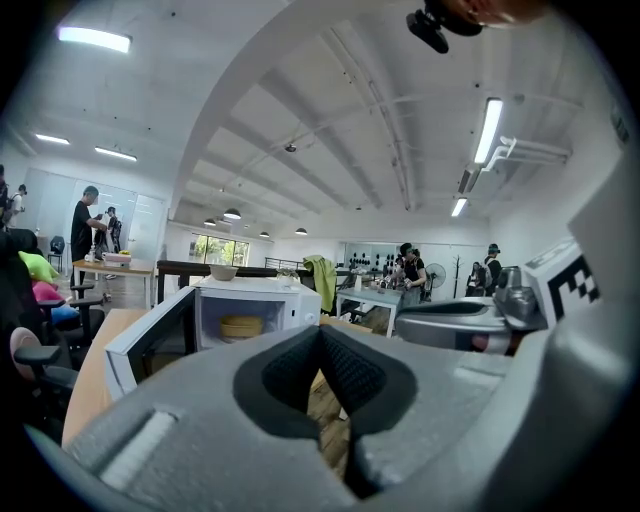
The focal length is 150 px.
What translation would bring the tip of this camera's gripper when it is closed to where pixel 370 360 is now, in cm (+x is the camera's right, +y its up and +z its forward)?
(1.6, 0.2, -4.9)

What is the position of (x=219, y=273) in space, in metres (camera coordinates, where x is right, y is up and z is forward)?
(-0.366, -0.079, 0.492)

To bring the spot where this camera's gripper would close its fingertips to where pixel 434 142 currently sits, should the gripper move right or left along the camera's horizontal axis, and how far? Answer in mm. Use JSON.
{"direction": "right", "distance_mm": 2060}

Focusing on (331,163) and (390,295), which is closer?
(390,295)

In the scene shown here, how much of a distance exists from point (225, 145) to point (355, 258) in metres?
5.176

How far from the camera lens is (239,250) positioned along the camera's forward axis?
5.482m

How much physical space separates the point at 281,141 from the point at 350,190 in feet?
8.425

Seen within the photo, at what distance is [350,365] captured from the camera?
0.073 metres

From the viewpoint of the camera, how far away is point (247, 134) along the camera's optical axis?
96.86 inches

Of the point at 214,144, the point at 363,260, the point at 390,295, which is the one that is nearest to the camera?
the point at 390,295

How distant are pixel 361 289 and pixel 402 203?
160.64 inches

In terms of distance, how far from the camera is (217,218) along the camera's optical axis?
501.4cm

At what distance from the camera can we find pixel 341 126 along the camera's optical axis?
2194 millimetres

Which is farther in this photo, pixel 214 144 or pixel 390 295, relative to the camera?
pixel 214 144

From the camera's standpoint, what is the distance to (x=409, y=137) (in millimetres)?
2053

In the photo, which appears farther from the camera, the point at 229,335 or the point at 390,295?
the point at 390,295

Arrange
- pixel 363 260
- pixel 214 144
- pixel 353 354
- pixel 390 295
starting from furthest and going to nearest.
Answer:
pixel 363 260
pixel 214 144
pixel 390 295
pixel 353 354

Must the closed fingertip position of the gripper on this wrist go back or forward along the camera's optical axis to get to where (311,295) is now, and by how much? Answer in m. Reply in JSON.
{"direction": "forward", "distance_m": 0.394}

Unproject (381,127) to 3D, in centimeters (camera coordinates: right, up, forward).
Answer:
(97.1, 195.3, 186.7)

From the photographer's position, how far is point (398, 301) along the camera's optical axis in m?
1.671

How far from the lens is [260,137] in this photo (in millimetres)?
2619

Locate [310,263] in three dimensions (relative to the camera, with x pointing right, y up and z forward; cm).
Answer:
(-9.2, -11.9, 154.2)

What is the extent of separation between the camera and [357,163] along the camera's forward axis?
3216mm

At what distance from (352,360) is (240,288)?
47.0cm

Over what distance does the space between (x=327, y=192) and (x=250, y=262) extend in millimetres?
3873

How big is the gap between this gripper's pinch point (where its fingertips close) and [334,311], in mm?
1732

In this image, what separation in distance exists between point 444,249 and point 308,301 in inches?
218.40
